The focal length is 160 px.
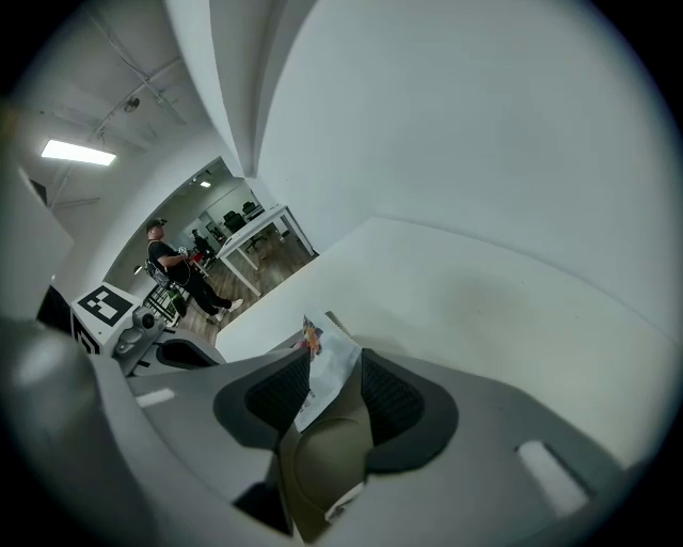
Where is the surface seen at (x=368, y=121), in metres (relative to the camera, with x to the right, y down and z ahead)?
(0.069, -0.326, 0.280)

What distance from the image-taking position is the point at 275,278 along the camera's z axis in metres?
2.26

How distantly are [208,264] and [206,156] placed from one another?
3.30 metres

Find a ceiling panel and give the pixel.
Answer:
[78,155]

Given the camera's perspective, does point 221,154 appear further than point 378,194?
Yes

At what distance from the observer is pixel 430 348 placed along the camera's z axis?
17.0cm

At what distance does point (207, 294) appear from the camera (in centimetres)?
203.0

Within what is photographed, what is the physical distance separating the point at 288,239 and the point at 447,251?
3.22 metres

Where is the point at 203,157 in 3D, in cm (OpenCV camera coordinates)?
(-265.8, -220.1, 225.2)

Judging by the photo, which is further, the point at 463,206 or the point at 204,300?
the point at 204,300

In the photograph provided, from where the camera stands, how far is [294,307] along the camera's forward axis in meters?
0.34

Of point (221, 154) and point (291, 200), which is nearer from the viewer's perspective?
point (291, 200)

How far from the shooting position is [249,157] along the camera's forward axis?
1626 mm

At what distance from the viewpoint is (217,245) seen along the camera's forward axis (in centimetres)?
434.3

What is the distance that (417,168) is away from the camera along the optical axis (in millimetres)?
274

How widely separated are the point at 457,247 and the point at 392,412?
295 millimetres

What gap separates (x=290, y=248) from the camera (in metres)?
2.81

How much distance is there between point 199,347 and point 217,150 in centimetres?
391.1
